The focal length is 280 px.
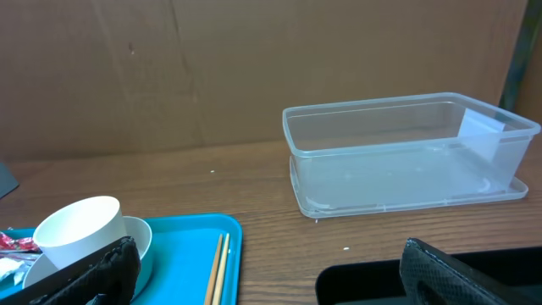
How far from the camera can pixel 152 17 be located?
525 millimetres

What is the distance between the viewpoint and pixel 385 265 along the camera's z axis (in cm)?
25.1

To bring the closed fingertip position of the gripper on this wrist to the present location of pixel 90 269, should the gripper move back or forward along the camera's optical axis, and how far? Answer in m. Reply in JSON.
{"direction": "back", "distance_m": 0.024}

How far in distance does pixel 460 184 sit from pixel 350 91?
0.29m

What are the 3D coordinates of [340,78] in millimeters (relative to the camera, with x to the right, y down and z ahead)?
(153, -154, 580)

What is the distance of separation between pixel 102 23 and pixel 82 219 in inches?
16.45

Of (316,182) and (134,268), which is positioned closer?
(134,268)

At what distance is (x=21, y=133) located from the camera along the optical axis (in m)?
0.64

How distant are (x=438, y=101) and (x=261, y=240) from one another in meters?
0.40

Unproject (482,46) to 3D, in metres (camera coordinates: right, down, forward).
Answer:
(0.432, -0.213, 0.549)

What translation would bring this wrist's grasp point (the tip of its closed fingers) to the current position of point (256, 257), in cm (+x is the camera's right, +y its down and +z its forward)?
(-1.5, 9.3, 23.8)

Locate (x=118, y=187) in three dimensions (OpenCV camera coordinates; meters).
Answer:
(-0.284, 0.068, 0.516)

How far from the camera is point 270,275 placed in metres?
0.31

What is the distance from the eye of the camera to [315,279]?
11.67 inches

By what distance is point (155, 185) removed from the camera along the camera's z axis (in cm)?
50.9

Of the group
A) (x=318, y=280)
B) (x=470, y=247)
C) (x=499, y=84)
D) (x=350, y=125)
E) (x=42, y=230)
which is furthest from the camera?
(x=499, y=84)

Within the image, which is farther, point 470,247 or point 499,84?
point 499,84

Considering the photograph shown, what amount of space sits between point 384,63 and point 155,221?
0.52m

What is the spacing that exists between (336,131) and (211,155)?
0.895 ft

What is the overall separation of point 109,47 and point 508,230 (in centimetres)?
71.8

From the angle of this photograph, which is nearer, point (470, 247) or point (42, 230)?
point (42, 230)

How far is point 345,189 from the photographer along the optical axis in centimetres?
37.2

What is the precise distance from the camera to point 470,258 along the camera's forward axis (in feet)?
0.82

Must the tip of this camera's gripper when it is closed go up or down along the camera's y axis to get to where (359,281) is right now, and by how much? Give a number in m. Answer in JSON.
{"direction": "down", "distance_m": 0.088}

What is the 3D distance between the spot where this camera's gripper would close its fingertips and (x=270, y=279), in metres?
0.23

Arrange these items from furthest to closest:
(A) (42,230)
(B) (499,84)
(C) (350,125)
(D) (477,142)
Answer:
(B) (499,84), (C) (350,125), (D) (477,142), (A) (42,230)

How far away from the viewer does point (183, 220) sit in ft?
1.26
